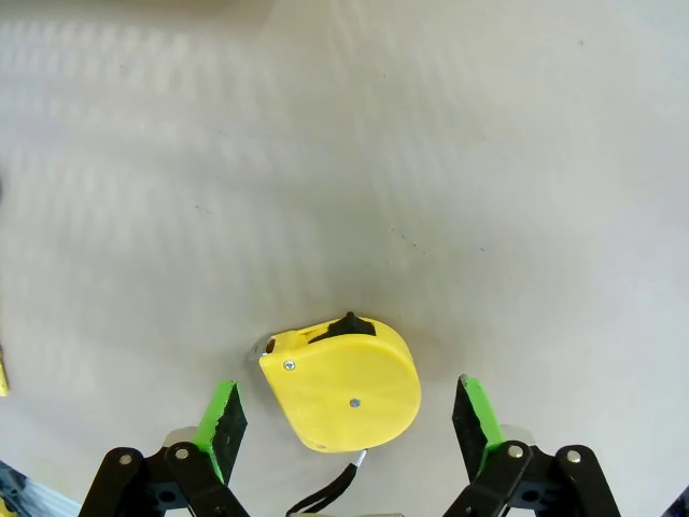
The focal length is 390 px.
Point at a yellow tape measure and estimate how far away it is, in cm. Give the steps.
Pixel: (342, 389)
Edge pixels: (280, 405), (414, 361)
Size in the image = √((414 − 280)² + (405 − 361)²) = 141 px
Physical size ≈ 5.6 cm
Depth = focal length × physical size ÷ size in the image = 390 × 5.6 ÷ 141 = 15.5 cm
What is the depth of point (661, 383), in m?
0.19
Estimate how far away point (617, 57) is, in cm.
12.3
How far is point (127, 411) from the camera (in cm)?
17.8
